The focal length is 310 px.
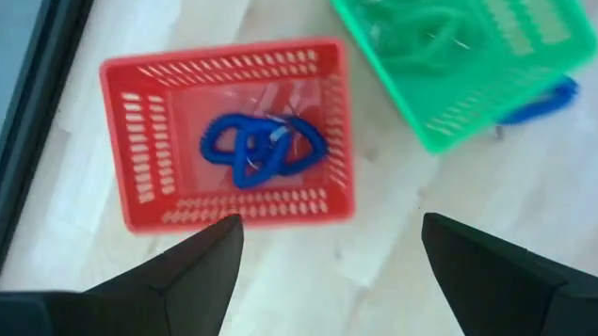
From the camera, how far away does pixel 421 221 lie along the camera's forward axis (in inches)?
9.78

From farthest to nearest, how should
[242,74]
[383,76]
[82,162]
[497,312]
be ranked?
[82,162], [242,74], [383,76], [497,312]

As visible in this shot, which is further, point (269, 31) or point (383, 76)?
point (269, 31)

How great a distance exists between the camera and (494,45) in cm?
22.4

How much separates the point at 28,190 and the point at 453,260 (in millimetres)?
327

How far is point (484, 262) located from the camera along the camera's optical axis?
74 mm

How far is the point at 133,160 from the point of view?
0.208 metres

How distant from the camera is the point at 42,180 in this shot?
10.22 inches

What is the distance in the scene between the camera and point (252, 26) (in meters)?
0.235

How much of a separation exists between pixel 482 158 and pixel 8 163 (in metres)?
0.381

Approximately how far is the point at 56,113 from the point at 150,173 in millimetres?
108

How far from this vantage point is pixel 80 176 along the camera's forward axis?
0.258 meters

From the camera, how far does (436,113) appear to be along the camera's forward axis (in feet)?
0.764

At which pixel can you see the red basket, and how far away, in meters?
[130,139], 0.208 meters

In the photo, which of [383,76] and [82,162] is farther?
[82,162]

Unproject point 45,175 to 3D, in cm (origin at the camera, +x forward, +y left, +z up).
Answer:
(25.9, 21.6, -0.6)

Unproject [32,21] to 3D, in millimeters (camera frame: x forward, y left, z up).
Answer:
(233, 203, 112)

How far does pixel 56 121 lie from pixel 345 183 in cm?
24.2
